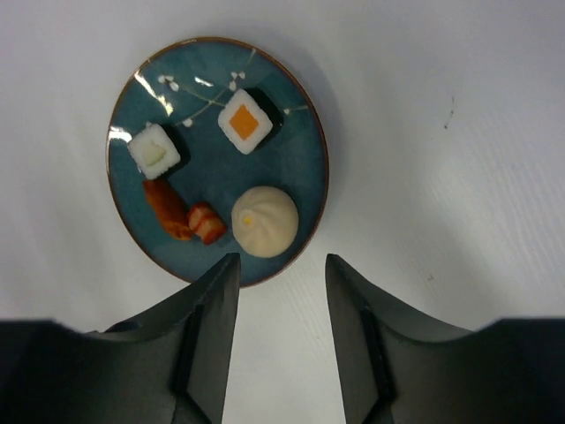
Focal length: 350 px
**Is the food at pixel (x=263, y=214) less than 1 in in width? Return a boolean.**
False

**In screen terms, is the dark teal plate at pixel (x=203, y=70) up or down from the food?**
Up.

